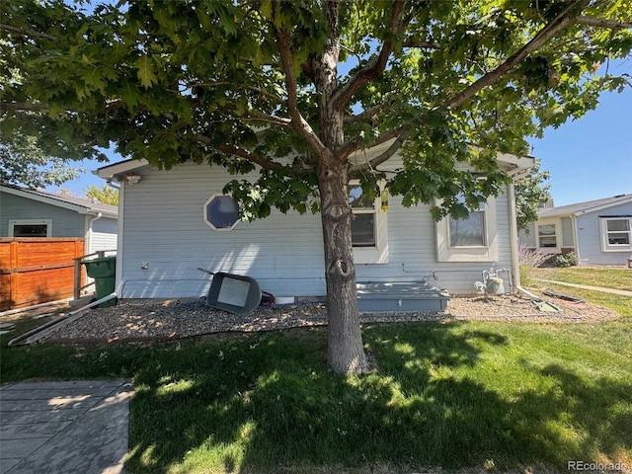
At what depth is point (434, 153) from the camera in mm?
3268

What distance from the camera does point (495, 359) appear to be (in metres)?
3.59

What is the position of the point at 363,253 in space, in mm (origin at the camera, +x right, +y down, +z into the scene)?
(1137, 387, 6742)

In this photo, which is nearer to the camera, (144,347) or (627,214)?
(144,347)

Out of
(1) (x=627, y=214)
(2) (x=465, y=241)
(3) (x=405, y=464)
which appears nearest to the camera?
(3) (x=405, y=464)

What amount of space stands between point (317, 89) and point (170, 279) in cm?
578

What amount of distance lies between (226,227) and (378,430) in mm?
5649

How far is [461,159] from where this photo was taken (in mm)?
2930

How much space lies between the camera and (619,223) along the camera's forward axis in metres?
14.5

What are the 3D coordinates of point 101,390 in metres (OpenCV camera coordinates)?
(-2.48, 1.77, 3.28)

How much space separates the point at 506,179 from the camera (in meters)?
3.08

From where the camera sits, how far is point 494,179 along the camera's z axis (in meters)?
3.05

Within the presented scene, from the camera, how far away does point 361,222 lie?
6926 millimetres

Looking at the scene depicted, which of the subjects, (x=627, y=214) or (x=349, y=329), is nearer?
(x=349, y=329)

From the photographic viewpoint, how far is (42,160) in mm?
15781

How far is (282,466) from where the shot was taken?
2.09 metres

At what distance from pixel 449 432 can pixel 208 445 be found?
1988 millimetres

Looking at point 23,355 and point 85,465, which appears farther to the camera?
point 23,355

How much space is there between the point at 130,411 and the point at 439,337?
13.2ft

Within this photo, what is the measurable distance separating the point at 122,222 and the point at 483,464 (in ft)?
26.3

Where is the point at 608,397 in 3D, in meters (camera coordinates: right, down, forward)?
(2.89, 1.58, 2.80)

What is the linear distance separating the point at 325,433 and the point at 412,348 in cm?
203

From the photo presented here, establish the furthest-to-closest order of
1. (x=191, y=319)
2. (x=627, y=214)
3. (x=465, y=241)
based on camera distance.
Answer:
(x=627, y=214) → (x=465, y=241) → (x=191, y=319)
